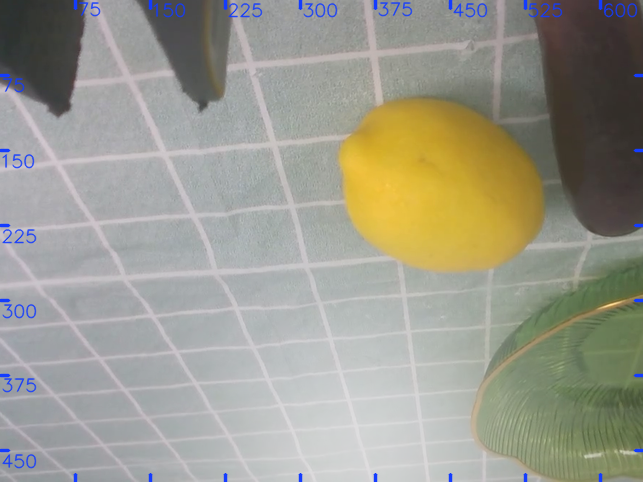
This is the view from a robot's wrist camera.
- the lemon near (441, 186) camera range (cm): 23.2
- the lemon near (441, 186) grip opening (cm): 7.9
